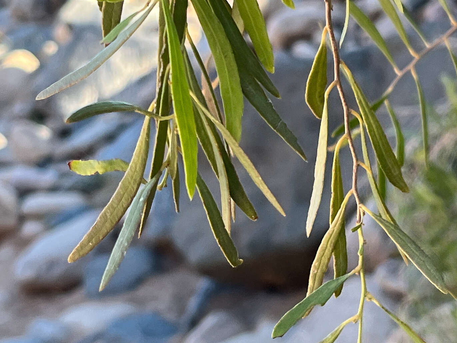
Is the distance from the camera to the green leaf at pixel (182, 101) smaller than the distance from the camera to the gray rock at pixel (54, 257)?
[A] No
[B] Yes

[B] Yes

Report the depth value at the thin brown twig at pixel (335, 54).
[A] 0.2 m
[B] 0.3 m
[C] 0.1 m

[B] 0.3 m

i need the depth for the point at (269, 164)
[A] 6.6 m
[B] 1.7 m
[C] 3.4 m
[D] 0.9 m

[B] 1.7 m

how far the gray rock at pixel (54, 257) from the thin brown twig at pixel (335, 54)
[A] 3.6 m
[B] 1.9 m
[C] 1.0 m

[B] 1.9 m

Compute the depth of the point at (78, 53) in camera coordinates.
[A] 0.7 m
[B] 1.4 m
[C] 3.0 m
[D] 6.5 m

[C] 3.0 m

What distance is there between the green leaf at pixel (182, 101) and the point at (71, 273)?
[A] 0.9 m
[B] 0.4 m
[C] 1.9 m

[C] 1.9 m

How much greater is the camera distance to the point at (42, 146) than to the point at (71, 273)?
[A] 2.1 m
[B] 0.3 m
[C] 1.1 m
[D] 0.6 m

[D] 0.6 m

